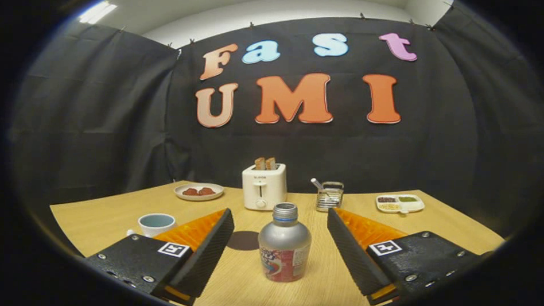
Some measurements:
[request] Which is farther away in this picture, the spot at 183,65 or the spot at 294,73? Return JSON.
[reply] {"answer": "spot at 183,65"}
[request] Of the spot at 363,158 and the spot at 220,98, which sits deeper in the scene? Return JSON.
[reply] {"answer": "spot at 220,98"}
[request] Compare the depth of the spot at 165,138 and the spot at 372,125. Which is farther? Return JSON.
[reply] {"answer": "spot at 165,138"}
